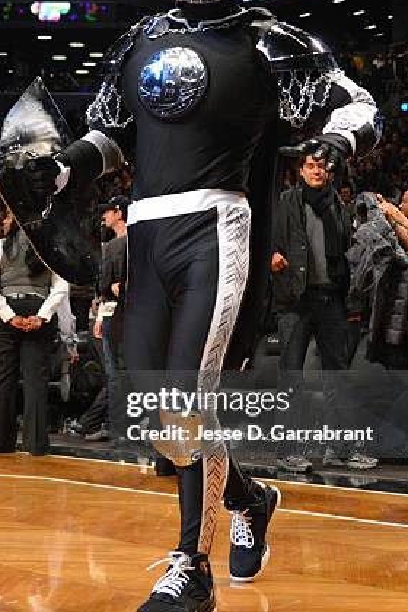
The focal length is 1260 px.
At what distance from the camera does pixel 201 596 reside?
11.2ft

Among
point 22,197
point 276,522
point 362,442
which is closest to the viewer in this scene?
point 22,197

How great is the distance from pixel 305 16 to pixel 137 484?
3091 centimetres

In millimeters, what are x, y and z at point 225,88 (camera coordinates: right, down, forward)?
(59, -608, 3498)

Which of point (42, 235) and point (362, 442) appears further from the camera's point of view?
point (362, 442)

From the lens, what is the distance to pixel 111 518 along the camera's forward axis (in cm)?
540

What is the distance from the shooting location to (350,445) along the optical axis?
7.23 m

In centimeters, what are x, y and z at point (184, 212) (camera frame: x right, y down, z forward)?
(-5, -26, 349)

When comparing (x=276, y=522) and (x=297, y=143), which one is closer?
(x=297, y=143)

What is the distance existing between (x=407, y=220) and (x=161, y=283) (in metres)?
3.49

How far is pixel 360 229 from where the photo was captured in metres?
6.96

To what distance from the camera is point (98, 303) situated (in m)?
8.97

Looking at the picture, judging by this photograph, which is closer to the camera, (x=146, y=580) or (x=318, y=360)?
(x=146, y=580)

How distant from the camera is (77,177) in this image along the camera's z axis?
3.65m

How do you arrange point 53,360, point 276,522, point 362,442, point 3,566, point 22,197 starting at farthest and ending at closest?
point 53,360 > point 362,442 > point 276,522 > point 3,566 > point 22,197

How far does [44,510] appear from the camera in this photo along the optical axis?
562 centimetres

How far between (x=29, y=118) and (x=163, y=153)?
0.41m

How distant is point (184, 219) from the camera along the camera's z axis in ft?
11.4

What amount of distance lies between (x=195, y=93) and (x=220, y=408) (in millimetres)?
1964

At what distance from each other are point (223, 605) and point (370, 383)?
3.63m

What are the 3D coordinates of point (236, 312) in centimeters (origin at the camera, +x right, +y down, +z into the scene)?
(9, 2, 351)

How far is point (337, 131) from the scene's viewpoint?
344 centimetres

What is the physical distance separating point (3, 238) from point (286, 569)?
15.3 ft
